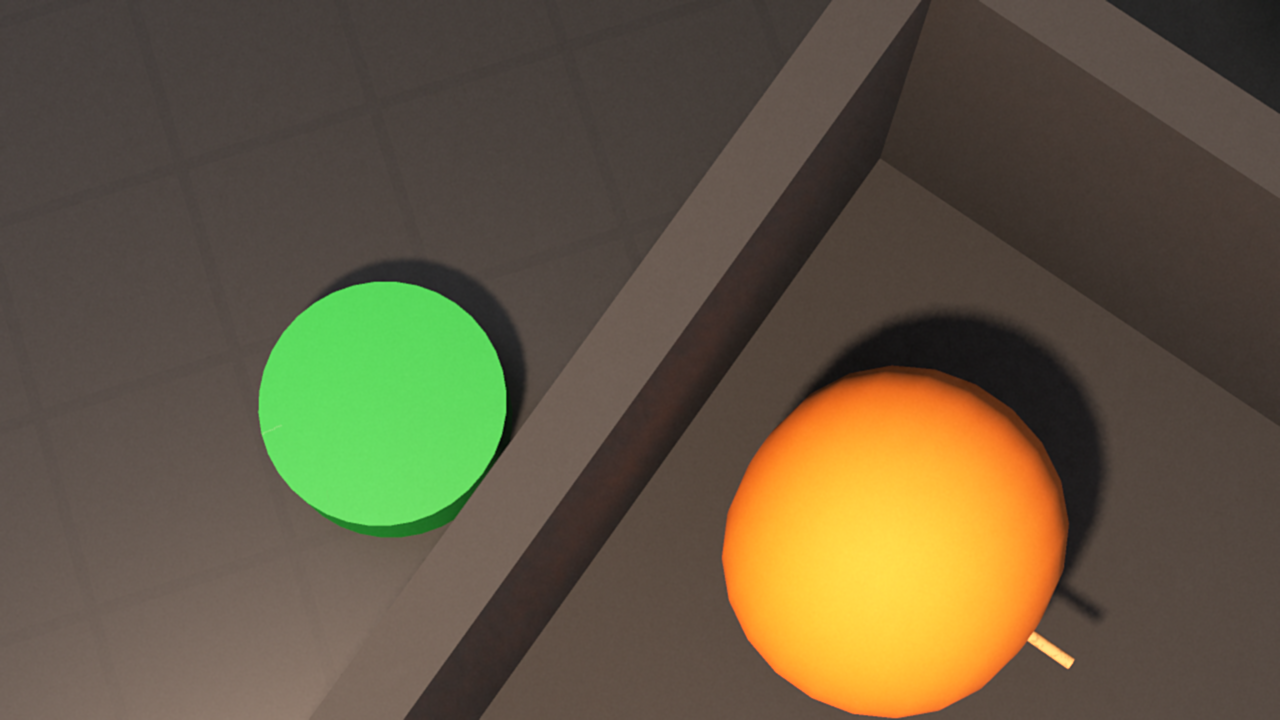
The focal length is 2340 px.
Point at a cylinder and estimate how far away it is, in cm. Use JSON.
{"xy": [385, 408], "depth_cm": 50.3}
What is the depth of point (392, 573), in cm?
51.7
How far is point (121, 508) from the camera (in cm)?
52.1
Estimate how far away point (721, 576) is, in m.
0.513
